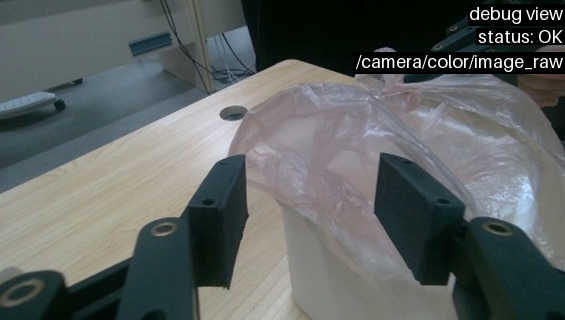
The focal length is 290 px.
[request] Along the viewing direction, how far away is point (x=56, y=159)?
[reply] about 54.7 inches
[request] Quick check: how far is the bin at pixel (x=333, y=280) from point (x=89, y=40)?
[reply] about 60.3 inches
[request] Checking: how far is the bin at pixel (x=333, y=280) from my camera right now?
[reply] about 7.3 inches
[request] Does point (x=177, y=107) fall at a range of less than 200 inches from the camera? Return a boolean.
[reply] true
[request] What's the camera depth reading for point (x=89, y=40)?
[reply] about 50.1 inches
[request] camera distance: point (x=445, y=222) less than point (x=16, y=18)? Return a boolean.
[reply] true
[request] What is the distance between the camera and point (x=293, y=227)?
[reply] about 7.2 inches
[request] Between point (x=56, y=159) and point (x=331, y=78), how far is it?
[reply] about 56.8 inches
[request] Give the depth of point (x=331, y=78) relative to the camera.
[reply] about 23.8 inches
